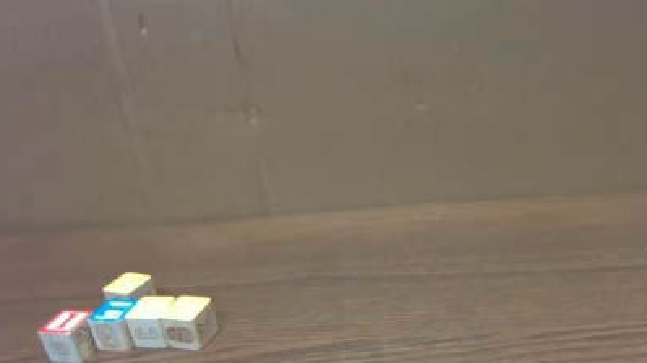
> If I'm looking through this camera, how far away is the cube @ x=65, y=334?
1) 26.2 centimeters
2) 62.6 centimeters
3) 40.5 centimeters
3)
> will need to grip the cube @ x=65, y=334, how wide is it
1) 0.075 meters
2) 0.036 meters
2)
